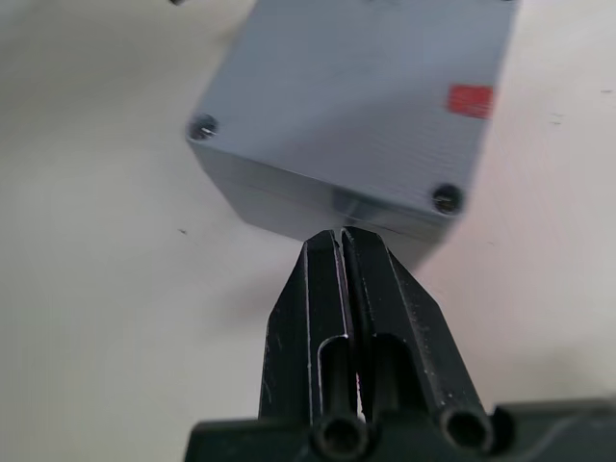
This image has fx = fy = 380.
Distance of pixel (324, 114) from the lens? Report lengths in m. 0.092 m
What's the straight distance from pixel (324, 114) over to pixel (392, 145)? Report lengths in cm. 1.8 cm
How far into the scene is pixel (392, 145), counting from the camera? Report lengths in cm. 8.8 cm
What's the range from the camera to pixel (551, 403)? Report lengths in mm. 50 mm
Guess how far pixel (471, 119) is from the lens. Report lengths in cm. 8.9 cm
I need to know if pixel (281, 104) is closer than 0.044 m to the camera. no
